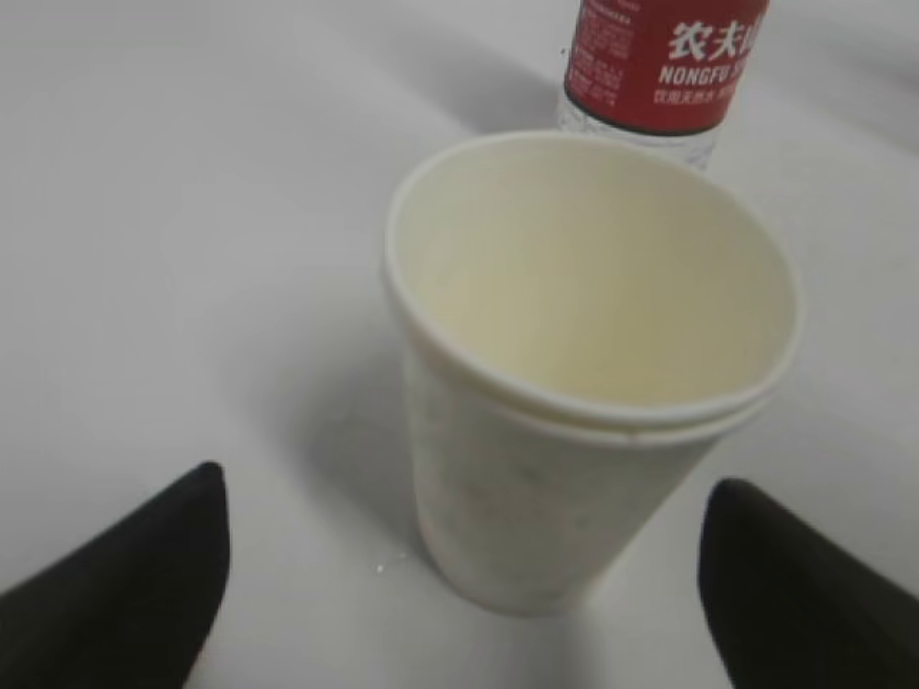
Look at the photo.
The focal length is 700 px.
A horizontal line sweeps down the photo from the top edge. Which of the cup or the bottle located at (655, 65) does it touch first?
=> the bottle
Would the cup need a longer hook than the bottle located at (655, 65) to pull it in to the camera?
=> no
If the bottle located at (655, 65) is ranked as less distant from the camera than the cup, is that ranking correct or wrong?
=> wrong
